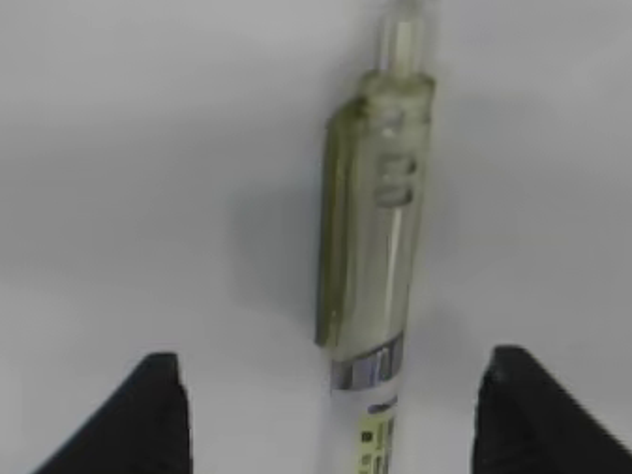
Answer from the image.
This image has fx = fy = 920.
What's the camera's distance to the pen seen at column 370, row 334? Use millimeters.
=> 147 millimeters.
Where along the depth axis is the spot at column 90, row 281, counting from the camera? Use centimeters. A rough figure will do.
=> 16 centimeters.
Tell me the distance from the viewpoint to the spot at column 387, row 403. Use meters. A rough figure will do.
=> 0.15 meters.
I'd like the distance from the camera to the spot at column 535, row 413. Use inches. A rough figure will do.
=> 4 inches.
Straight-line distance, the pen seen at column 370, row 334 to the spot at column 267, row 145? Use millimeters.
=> 34 millimeters.
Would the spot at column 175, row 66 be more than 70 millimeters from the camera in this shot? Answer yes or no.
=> Yes.
